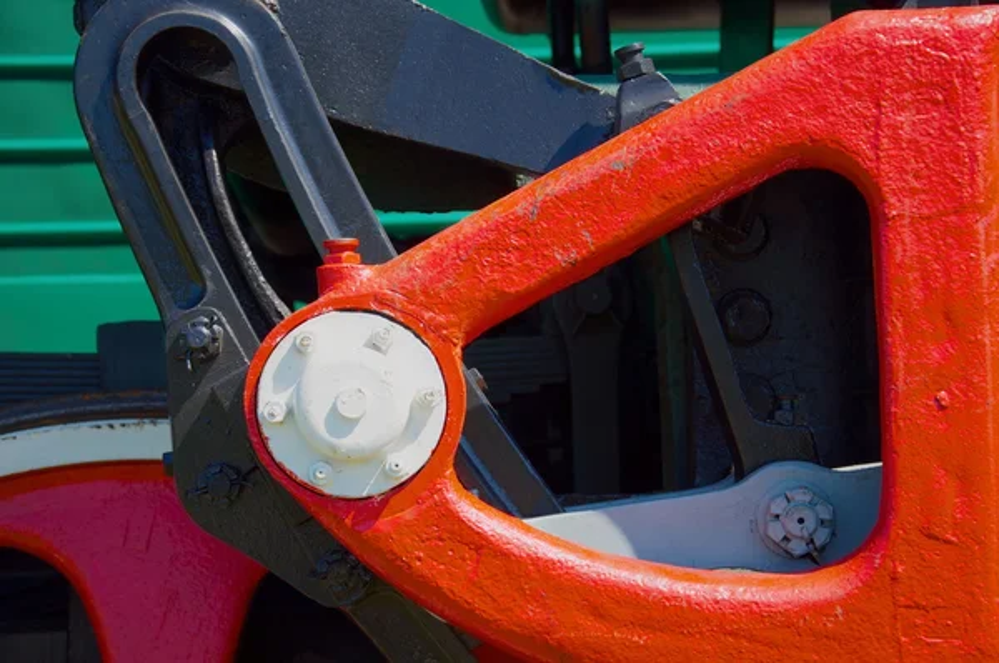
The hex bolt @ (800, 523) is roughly 0.08 m across.
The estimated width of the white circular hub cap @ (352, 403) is 0.20 m.
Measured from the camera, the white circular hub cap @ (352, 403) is 1.73 m away.
